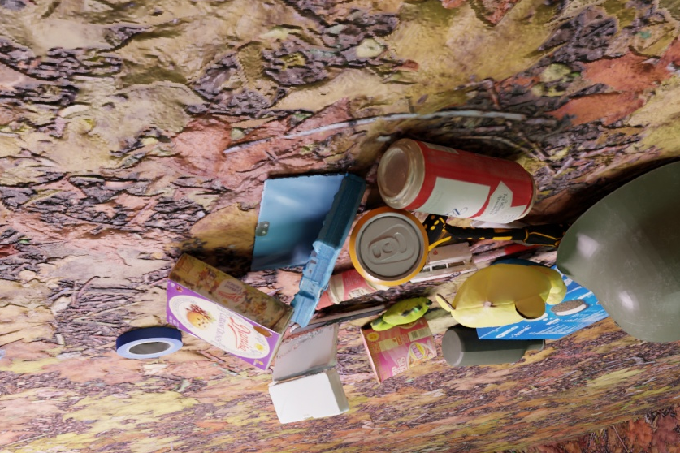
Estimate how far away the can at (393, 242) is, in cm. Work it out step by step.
Endpoints: (348, 248), (429, 249)
True size ≈ 8.5 cm
Size in the image = √((429 − 348)² + (249 − 248)²) = 81 px
Focal length ≈ 750 px
Distance = focal length × true size / size in the image = 750 × 8.5 / 81 = 78.7 cm
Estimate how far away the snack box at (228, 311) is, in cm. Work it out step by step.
Endpoints: (167, 283), (281, 340)
True size ≈ 15.6 cm
Size in the image = √((281 − 167)² + (340 − 283)²) = 127 px
Distance = focal length × true size / size in the image = 750 × 15.6 / 127 = 92.1 cm
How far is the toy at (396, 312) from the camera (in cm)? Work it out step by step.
Endpoints: (369, 324), (430, 304)
True size ≈ 10.0 cm
Size in the image = √((430 − 369)² + (324 − 304)²) = 64 px
Distance = focal length × true size / size in the image = 750 × 10.0 / 64 = 117.2 cm
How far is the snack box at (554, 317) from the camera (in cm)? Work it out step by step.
Endpoints: (483, 339), (572, 280)
True size ≈ 17.7 cm
Size in the image = √((572 − 483)² + (339 − 280)²) = 107 px
Distance = focal length × true size / size in the image = 750 × 17.7 / 107 = 124.1 cm
